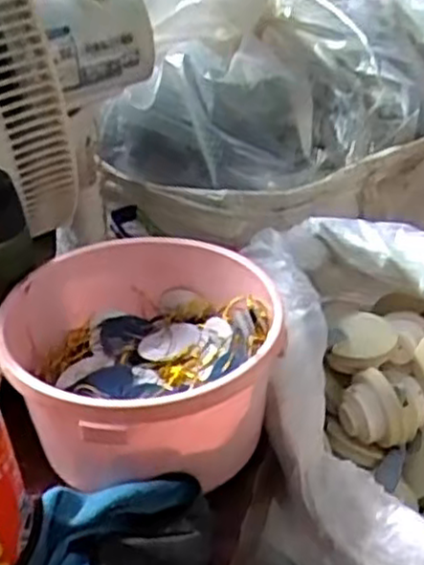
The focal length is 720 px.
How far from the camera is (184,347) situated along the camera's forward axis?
63.7cm

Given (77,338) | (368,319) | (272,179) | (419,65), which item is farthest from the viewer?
(419,65)

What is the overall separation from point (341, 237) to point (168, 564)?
1.507 feet

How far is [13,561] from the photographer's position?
1.607 feet

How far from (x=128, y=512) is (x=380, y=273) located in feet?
1.411

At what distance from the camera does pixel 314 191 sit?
0.969m

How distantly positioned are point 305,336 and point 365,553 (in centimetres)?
20.7

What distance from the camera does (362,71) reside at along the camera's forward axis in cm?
110.2

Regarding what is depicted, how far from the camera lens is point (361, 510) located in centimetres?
54.0

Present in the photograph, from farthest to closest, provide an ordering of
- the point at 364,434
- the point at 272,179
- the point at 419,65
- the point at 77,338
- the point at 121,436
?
the point at 419,65, the point at 272,179, the point at 364,434, the point at 77,338, the point at 121,436

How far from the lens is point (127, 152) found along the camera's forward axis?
3.348 feet

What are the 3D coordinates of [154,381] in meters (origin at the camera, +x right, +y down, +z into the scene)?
(-0.047, 0.081, 0.583)

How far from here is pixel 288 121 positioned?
40.54 inches

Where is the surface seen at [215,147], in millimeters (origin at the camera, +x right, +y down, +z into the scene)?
(5, -167, 972)

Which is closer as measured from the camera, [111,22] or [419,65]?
[111,22]

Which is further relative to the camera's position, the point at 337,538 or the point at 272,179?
the point at 272,179

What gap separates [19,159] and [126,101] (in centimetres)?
34.4

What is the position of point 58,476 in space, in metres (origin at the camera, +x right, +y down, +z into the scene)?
(-0.130, 0.164, 0.596)

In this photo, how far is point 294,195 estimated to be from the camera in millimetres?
951

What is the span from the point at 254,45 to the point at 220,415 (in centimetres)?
71.2

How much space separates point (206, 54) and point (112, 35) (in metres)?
0.215

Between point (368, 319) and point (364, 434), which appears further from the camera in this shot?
point (368, 319)

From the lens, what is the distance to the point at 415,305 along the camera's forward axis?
0.830m
